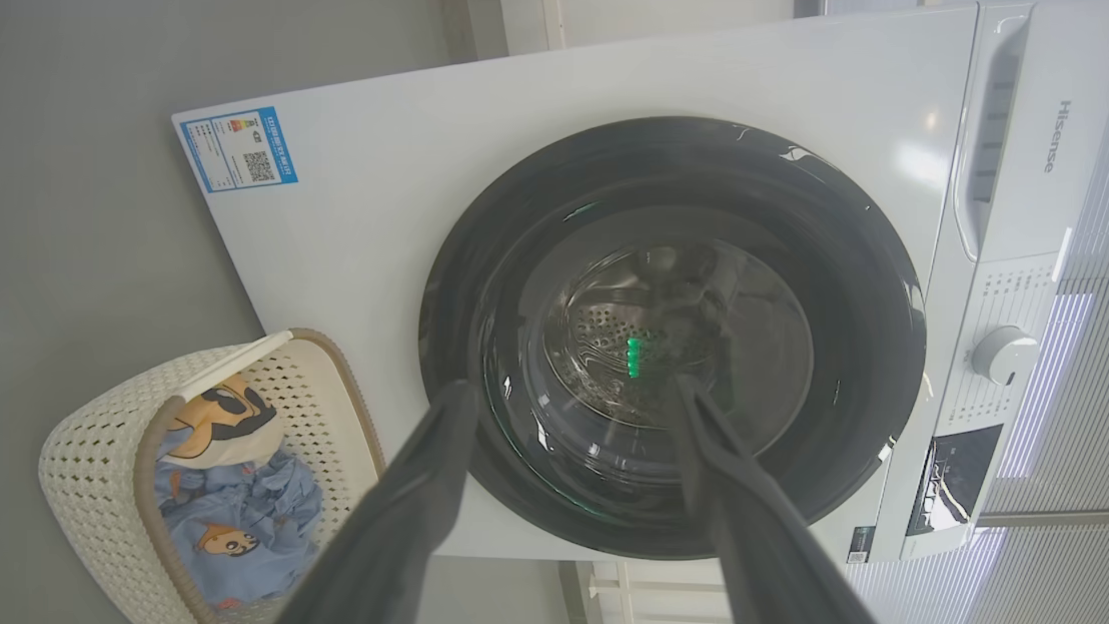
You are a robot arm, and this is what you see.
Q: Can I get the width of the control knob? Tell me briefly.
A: Side to side, the width of the control knob is about 6 cm.
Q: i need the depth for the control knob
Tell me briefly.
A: The depth of the control knob is 46 cm.
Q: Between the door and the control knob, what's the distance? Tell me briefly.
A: Going straight from the door to the control knob covers 20 cm.
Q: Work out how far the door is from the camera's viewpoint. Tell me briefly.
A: The door sits 42 cm from the camera.
